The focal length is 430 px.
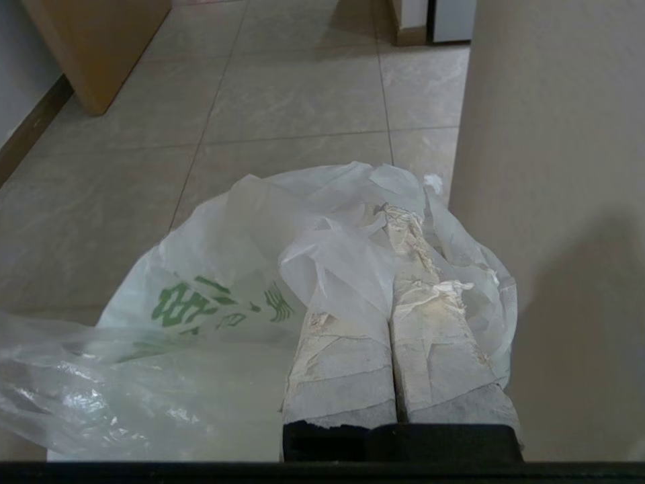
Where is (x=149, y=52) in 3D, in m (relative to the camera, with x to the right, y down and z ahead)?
(-0.757, -0.831, 1.928)

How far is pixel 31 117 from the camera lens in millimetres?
1527

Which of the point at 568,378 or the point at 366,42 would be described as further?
the point at 366,42

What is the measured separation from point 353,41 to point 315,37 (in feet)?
0.56

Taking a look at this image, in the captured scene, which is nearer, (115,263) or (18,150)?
(115,263)

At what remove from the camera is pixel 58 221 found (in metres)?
1.25

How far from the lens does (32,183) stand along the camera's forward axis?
1.38 metres

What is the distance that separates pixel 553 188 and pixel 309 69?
1.50m

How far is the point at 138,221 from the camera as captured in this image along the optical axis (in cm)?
121.1

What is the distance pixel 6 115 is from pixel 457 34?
1607mm

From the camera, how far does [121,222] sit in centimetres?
121.4

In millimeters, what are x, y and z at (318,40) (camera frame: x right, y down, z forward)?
(-18, -849, 1838)

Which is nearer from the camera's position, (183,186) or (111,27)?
(183,186)

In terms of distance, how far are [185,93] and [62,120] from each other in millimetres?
449

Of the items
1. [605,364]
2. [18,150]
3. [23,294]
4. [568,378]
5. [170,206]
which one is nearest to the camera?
[605,364]

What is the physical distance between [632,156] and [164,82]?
1794 mm

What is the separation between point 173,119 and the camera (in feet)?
5.06

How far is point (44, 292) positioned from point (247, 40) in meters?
1.35

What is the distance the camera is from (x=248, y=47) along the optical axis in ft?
6.11

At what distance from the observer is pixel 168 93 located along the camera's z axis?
1.66 metres

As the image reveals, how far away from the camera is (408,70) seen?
1.60 metres

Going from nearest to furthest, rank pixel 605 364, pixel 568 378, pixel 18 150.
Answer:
pixel 605 364, pixel 568 378, pixel 18 150

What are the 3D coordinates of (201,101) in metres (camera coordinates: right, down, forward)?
(-0.441, -0.509, 1.600)
